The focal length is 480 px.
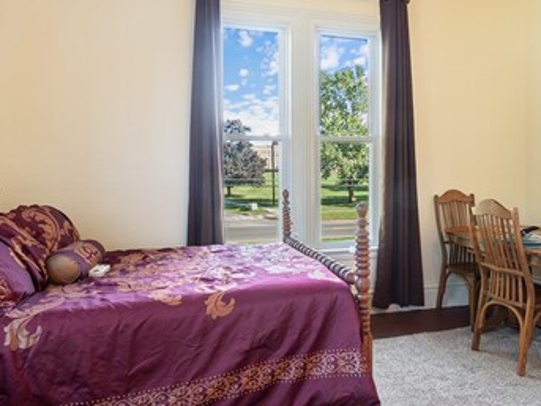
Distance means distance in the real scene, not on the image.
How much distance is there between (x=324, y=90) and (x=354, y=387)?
2.53m

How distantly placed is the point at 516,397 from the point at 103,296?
2186 mm

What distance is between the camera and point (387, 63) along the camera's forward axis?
150 inches

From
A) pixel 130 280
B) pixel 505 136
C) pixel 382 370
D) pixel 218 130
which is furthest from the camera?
pixel 505 136

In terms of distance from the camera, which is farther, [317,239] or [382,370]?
[317,239]

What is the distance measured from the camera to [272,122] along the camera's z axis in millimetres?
3862

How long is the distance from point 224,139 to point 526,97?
2817 millimetres

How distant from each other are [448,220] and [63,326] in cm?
317

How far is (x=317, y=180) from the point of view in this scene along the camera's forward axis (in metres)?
3.95

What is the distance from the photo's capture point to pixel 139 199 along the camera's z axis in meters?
3.51

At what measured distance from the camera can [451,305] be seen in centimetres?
421

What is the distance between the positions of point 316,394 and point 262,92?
8.04 feet

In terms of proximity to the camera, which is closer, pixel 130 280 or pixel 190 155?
pixel 130 280

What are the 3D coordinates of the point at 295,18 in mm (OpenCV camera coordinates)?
(209, -1486, 3750)

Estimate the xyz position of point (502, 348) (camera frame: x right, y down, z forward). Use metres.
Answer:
(1.59, 0.99, 3.26)

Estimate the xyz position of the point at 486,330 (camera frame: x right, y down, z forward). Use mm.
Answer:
(1639, 958, 3590)

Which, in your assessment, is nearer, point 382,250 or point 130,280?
point 130,280

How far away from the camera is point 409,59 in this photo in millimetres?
3823

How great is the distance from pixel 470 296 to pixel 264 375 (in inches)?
86.0

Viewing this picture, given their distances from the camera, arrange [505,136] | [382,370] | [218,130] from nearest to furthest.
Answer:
[382,370] < [218,130] < [505,136]

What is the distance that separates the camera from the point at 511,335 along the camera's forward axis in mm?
3493

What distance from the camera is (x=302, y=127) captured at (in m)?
3.85

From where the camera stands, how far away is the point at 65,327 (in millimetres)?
1880
